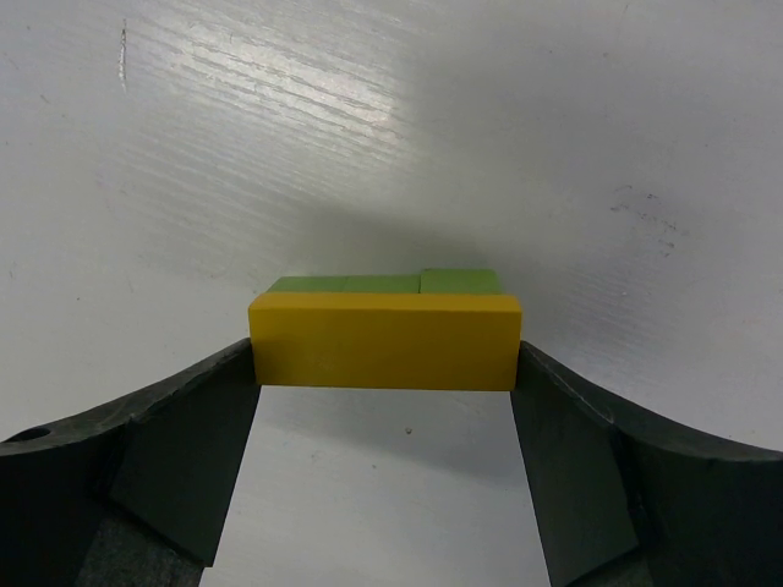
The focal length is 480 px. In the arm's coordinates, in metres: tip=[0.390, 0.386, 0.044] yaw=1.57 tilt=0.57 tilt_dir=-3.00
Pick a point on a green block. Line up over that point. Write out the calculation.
Green block: at (480, 281)
Where the gripper would land: (383, 351)
Gap right in the image ~ 0.029 m
Gap up in the image ~ 0.020 m
Image right, in the arm's axes = (cos(yaw), sin(yaw)) = (cos(1.57), sin(1.57)) = (0.001, 1.000)
Image up, in the arm's axes = (-sin(yaw), cos(yaw)) = (-1.000, 0.001)
Move = gap right * image right + gap up * image up = 0.029 * (0.001, 1.000) + 0.020 * (-1.000, 0.001) = (-0.020, 0.029) m
New position = tip + move = (0.390, 0.386) + (-0.020, 0.029) = (0.370, 0.415) m
Distance to move = sqrt((-0.020)**2 + 0.029**2) = 0.035 m
Lined up to begin with (within 0.02 m)? 0.035 >= 0.02, so no
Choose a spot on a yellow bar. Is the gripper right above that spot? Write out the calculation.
Yellow bar: at (393, 341)
Where the gripper would land: (383, 351)
Gap right in the image ~ 0.005 m
Gap up in the image ~ 0.010 m
Image right, in the arm's axes = (cos(yaw), sin(yaw)) = (cos(1.57), sin(1.57)) = (0.001, 1.000)
Image up, in the arm's axes = (-sin(yaw), cos(yaw)) = (-1.000, 0.001)
Move = gap right * image right + gap up * image up = 0.005 * (0.001, 1.000) + 0.010 * (-1.000, 0.001) = (-0.010, 0.005) m
New position = tip + move = (0.390, 0.386) + (-0.010, 0.005) = (0.380, 0.391) m
Distance to move = sqrt((-0.010)**2 + 0.005**2) = 0.011 m
Lined up (within 0.02 m)? 0.011 < 0.02, so yes
